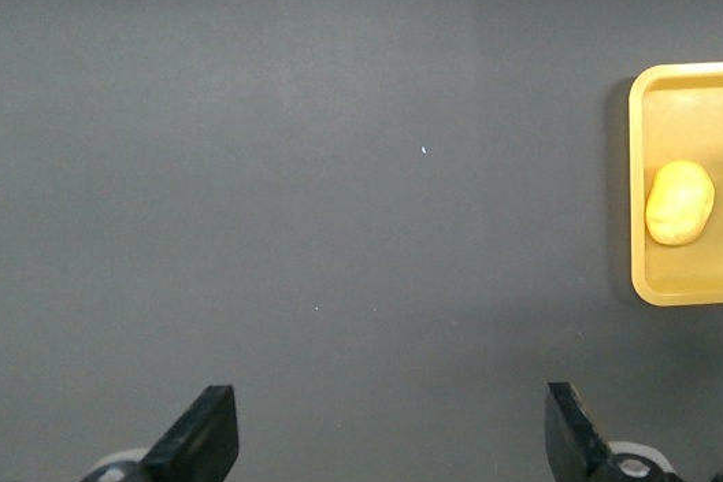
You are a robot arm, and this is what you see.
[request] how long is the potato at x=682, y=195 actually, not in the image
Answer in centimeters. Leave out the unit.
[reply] 8.8
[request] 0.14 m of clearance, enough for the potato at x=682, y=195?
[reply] Yes
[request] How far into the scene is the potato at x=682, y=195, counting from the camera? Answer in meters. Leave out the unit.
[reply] 0.544
